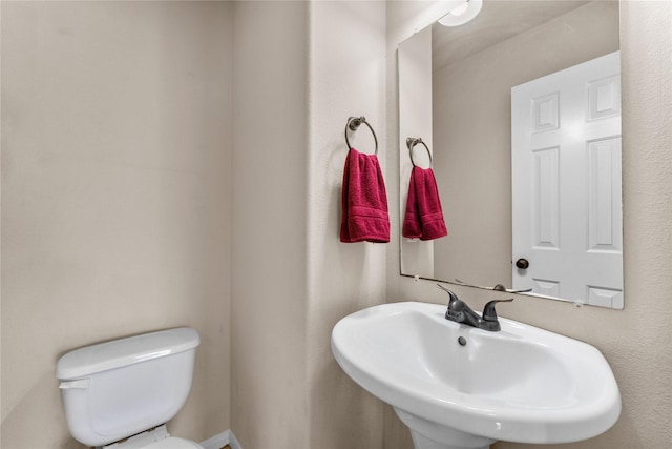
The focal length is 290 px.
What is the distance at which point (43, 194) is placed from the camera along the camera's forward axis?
1109mm

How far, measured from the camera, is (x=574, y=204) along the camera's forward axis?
2.50 ft

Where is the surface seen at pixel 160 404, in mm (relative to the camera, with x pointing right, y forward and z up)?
(-694, 1154, -708)

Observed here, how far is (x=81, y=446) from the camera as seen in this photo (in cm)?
117

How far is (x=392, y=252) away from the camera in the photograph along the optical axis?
1.20 m

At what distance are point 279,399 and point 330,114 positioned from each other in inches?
42.6

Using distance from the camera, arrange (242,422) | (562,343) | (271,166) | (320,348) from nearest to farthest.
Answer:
1. (562,343)
2. (320,348)
3. (271,166)
4. (242,422)

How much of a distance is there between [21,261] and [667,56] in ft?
6.52

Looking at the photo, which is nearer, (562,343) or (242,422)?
(562,343)

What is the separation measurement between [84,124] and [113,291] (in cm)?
70

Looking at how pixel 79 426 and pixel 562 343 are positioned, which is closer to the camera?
pixel 562 343

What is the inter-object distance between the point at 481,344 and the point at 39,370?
1.56 meters

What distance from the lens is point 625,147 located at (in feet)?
2.24

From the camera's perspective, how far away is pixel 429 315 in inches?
36.3

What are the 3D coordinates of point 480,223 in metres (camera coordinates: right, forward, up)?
(0.47, 0.96, 0.00)

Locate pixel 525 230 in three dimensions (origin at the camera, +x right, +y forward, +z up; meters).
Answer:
(0.56, 0.86, -0.02)

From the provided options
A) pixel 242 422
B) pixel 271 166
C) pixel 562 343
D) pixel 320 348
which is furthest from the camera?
pixel 242 422

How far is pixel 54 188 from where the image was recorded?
113 centimetres

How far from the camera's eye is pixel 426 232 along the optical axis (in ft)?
3.60

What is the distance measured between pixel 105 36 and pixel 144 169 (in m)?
0.56

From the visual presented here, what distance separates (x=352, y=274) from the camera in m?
1.10

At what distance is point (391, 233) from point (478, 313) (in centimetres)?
43

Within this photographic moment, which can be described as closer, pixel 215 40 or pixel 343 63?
pixel 343 63
